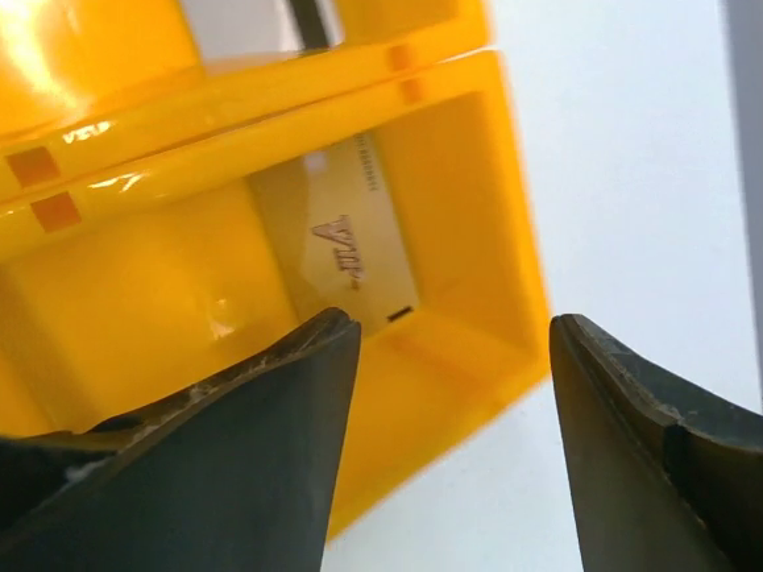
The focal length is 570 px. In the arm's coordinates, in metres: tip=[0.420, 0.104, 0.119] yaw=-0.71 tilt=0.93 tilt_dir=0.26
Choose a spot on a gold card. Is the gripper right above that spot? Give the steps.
Gold card: at (324, 203)
Spot straight below the gripper: (299, 266)
Gap right in the image: about 0.011 m
Gap up in the image: about 0.025 m
Image right, in the arm's axes = (cos(yaw), sin(yaw)) = (cos(-0.71), sin(-0.71)) = (0.758, -0.652)
Image up, in the arm's axes = (-sin(yaw), cos(yaw)) = (0.652, 0.758)
Move = gap right * image right + gap up * image up = 0.011 * (0.758, -0.652) + 0.025 * (0.652, 0.758) = (0.025, 0.012) m
Target = tip + move = (0.420, 0.104) + (0.025, 0.012) = (0.445, 0.116) m
Length of the move = sqrt(0.025^2 + 0.012^2) = 0.028 m
Lined up (within 0.02 m)? 0.028 >= 0.02, so no
